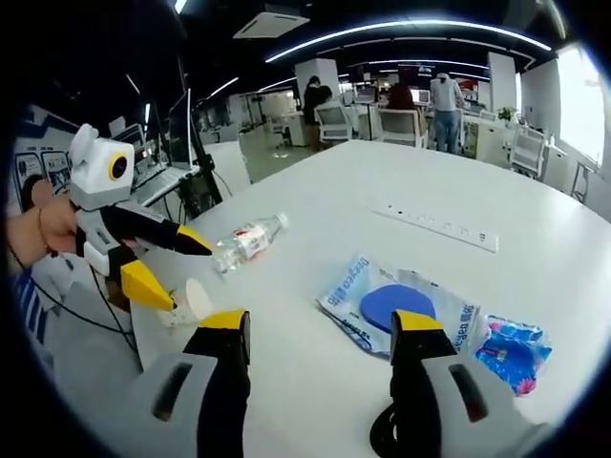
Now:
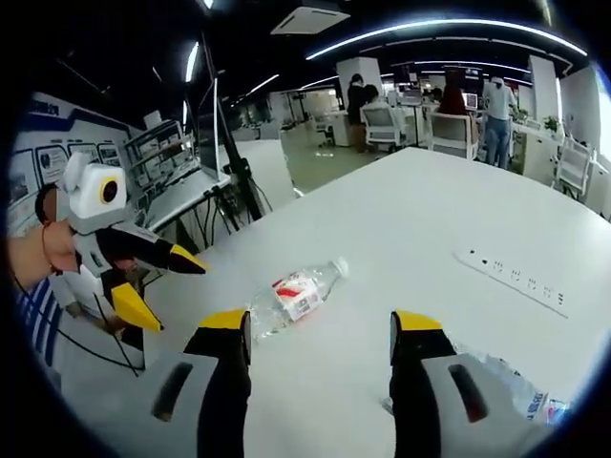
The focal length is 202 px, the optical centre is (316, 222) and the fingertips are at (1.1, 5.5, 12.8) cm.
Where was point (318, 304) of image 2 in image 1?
[266, 245]
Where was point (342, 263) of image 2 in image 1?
[283, 216]
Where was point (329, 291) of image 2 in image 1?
[274, 236]
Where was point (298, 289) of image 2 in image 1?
[251, 231]
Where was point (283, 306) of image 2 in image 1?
[240, 243]
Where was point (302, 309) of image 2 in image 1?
[254, 246]
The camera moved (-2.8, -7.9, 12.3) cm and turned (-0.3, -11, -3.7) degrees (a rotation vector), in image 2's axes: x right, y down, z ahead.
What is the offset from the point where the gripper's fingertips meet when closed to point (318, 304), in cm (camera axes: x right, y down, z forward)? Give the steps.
Match in image 1: (266, 245)
Lens distortion: too large to triangulate
Depth by eye ~ 27.5 cm
Right of the camera ~ 0.3 cm
Down from the camera ~ 12.0 cm
From the fingertips = (right, down, depth) - fingertips = (0.3, 12.0, 27.5) - (1.1, 5.5, 12.8) = (-0.8, 6.5, 14.7) cm
Would closing now pinch that exact spot? no
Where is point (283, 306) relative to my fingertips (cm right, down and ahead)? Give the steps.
Match in image 1: (240, 243)
Lens distortion: small
With the camera's turn undone = (240, 243) rotated by (0.3, 11, 3.7) degrees = (281, 237)
Disparity in y = 237 - 306 = -69 px
Pixels from centre = 237 - 222 = 15 px
Depth = (focal length * move down - pixels from centre * move ahead) / disparity = (202 * (-7.9) - 15 * 12.3) / (-69) = (-1595.8 - 184.5) / (-69) = -1780.3 / (-69) = 25.8 cm
Right of the camera ~ -4.6 cm
Down from the camera ~ 11.7 cm
From the fingertips = (right, down, depth) - fingertips = (-4.6, 11.7, 25.8) - (1.1, 5.5, 12.8) = (-5.7, 6.2, 13.0) cm
Would closing now pinch that exact spot? no
